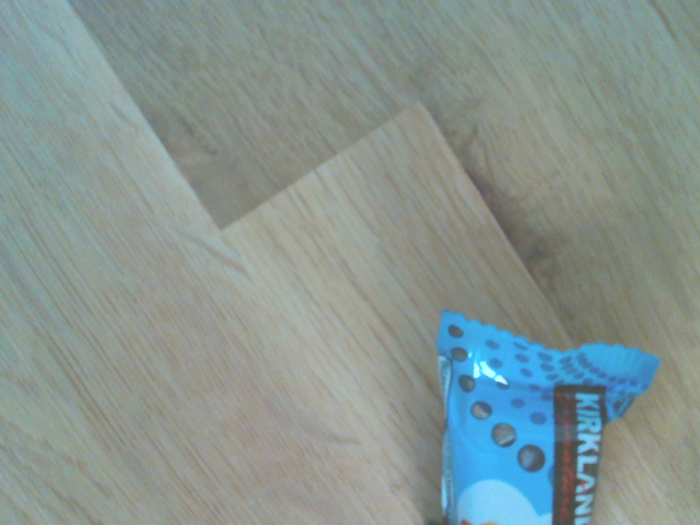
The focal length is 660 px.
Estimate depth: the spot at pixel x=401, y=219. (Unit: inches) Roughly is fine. 6 in
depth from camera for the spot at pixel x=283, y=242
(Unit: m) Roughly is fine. 0.14 m
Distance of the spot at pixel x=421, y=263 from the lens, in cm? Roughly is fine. 14 cm
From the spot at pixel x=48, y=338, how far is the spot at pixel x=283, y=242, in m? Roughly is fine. 0.05 m
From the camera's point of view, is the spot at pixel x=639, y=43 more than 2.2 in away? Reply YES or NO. YES
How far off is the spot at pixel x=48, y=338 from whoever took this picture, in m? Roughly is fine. 0.14 m
